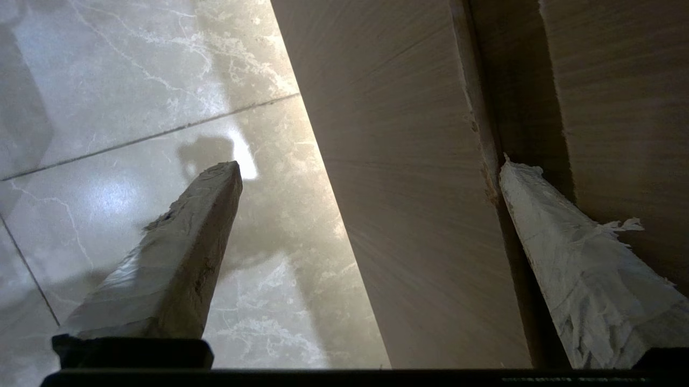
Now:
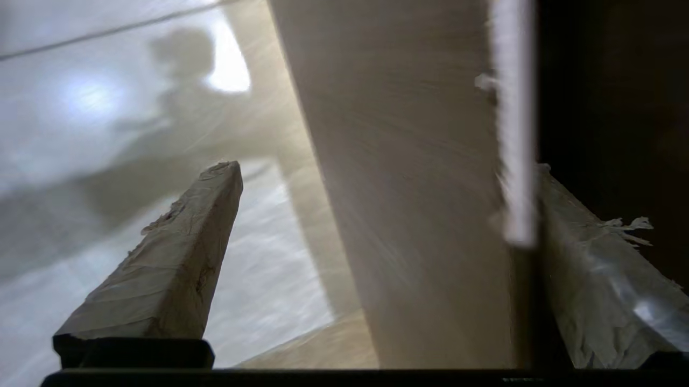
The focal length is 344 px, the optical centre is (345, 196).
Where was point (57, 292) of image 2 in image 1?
out of view
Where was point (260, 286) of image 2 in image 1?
hidden
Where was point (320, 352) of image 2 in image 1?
out of view
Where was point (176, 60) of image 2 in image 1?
[184, 163]
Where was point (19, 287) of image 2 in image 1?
out of view
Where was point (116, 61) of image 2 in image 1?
[135, 165]
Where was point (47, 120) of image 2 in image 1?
[70, 217]
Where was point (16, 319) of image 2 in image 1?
out of view
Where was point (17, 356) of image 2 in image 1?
out of view
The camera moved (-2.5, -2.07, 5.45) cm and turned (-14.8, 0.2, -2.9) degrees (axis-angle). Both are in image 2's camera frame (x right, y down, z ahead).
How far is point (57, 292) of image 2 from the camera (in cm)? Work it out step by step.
Same point in image 1: out of view, so can't triangulate
Estimated depth ≈ 51.0 cm
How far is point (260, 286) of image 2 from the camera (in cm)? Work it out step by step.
Same point in image 1: hidden, so can't triangulate
Estimated depth ≈ 58.0 cm
